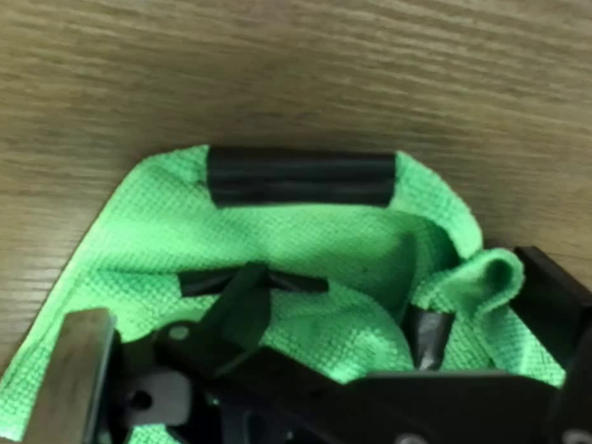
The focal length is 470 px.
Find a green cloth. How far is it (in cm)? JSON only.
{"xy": [397, 255], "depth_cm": 15.1}
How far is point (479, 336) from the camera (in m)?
0.152
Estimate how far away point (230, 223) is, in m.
0.140
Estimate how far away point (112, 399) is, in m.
0.099
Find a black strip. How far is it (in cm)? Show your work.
Location: (258, 176)
Edge pixels: (207, 176), (394, 183)
Span in pixels = sqrt((394 - 207)**2 + (183 - 176)**2) = 187 px
True span ~ 5.0 cm
Distance = focal length * true span / span in pixels = 470 * 5.0 / 187 = 12.6 cm
